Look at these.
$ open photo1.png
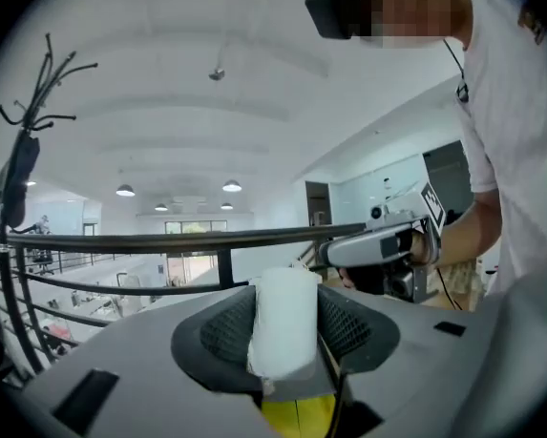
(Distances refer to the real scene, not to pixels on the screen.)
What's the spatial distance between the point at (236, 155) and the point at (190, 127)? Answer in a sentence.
The distance from the point at (236, 155) to the point at (190, 127) is 209cm.
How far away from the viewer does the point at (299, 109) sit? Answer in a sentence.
Along the camera's viewing axis, the point at (299, 109) is 334cm out.
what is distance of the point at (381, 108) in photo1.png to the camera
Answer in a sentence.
The point at (381, 108) in photo1.png is at a depth of 139cm.
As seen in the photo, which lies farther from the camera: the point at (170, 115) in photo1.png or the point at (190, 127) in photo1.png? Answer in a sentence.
Between the point at (170, 115) in photo1.png and the point at (190, 127) in photo1.png, the object deeper in the scene is the point at (190, 127) in photo1.png.
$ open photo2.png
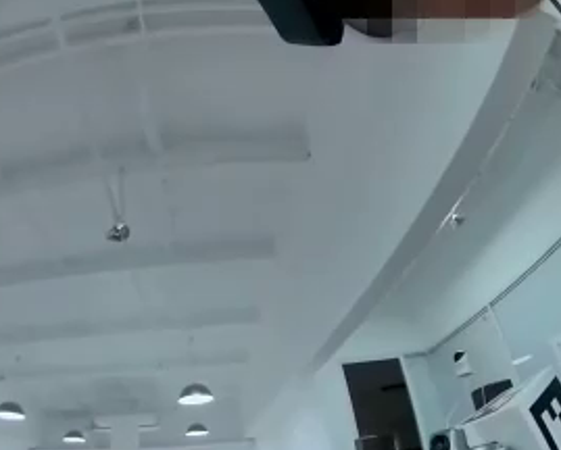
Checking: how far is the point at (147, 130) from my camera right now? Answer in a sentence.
From the lens, the point at (147, 130) is about 305cm away.
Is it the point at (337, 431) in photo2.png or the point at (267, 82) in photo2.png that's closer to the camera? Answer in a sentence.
Of the point at (337, 431) in photo2.png and the point at (267, 82) in photo2.png, the shallower in depth is the point at (267, 82) in photo2.png.
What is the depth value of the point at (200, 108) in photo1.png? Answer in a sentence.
The range from the camera to the point at (200, 108) in photo1.png is 302cm.
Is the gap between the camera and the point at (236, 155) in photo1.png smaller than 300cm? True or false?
False
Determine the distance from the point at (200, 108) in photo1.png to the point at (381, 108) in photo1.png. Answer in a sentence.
The vector from the point at (200, 108) in photo1.png to the point at (381, 108) in photo1.png has a length of 401cm.
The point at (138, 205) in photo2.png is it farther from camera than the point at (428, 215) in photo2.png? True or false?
True
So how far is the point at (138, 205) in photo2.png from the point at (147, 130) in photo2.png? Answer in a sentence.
From the point at (138, 205) in photo2.png to the point at (147, 130) in photo2.png it is 105cm.
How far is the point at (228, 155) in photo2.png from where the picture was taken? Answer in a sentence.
The camera is separated from the point at (228, 155) in photo2.png by 352cm.
